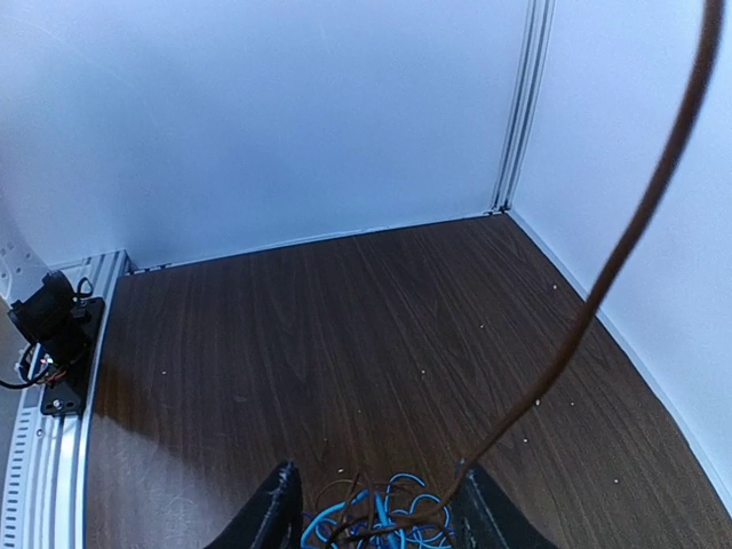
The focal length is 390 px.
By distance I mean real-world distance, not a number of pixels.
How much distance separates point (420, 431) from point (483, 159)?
515mm

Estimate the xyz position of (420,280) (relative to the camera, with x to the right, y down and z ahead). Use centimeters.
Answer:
(7.0, 1.2, 56.1)

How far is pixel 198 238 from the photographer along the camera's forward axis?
630mm

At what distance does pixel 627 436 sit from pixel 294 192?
1.990 feet

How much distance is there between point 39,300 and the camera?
0.324 metres

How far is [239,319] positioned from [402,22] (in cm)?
48.2

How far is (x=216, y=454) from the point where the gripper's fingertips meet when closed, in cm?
33.8

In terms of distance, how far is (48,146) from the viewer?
43.2cm

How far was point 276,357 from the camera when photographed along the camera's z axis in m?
0.453

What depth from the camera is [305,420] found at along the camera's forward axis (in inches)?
15.50

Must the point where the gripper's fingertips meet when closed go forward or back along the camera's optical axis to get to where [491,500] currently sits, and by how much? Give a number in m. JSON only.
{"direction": "back", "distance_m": 0.023}

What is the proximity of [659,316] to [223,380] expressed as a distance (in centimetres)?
57.4

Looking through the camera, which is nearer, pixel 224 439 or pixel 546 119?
pixel 224 439

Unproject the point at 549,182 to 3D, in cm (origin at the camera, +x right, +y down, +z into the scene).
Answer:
(31.1, -15.7, 61.9)

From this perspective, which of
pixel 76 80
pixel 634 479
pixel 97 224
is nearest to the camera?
pixel 634 479

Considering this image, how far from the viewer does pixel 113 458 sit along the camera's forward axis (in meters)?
0.331

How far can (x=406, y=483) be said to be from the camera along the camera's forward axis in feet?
1.128

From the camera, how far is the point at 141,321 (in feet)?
1.570

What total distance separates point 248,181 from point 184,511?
1.575ft

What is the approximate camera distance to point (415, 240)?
63.3 centimetres

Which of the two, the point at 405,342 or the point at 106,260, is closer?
the point at 405,342

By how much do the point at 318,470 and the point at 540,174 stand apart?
0.592 meters

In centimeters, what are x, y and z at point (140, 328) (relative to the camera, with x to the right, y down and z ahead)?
(-32.1, 7.8, 46.9)

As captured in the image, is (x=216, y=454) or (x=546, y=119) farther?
(x=546, y=119)

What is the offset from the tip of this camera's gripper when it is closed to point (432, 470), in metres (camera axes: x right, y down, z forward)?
(0.060, 0.146, 0.262)

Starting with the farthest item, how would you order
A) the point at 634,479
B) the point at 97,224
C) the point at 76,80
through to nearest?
1. the point at 97,224
2. the point at 76,80
3. the point at 634,479

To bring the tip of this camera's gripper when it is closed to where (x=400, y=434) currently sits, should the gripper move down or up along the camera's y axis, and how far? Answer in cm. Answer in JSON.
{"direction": "down", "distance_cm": 11.6}
